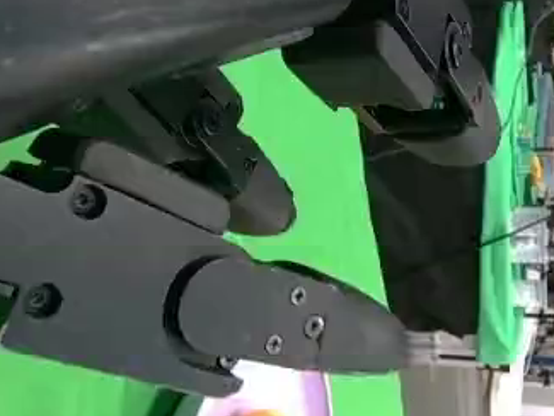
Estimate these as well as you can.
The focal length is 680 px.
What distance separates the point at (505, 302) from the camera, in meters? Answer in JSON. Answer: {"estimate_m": 1.101}
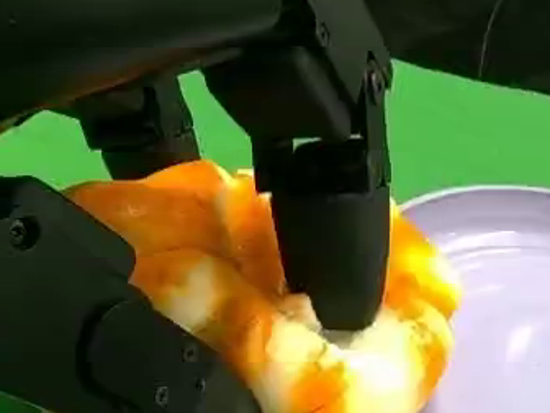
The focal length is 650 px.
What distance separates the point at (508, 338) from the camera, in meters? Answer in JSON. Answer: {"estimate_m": 0.205}
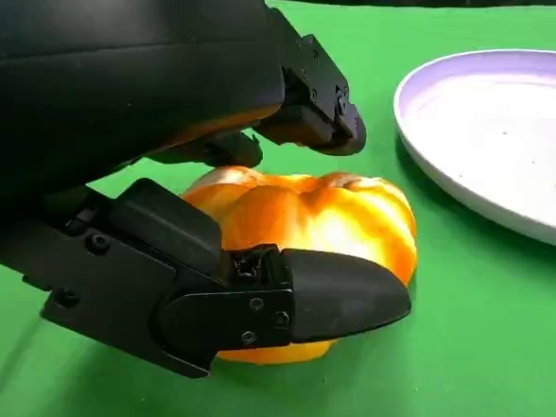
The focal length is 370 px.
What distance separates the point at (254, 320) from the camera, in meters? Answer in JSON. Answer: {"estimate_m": 0.087}
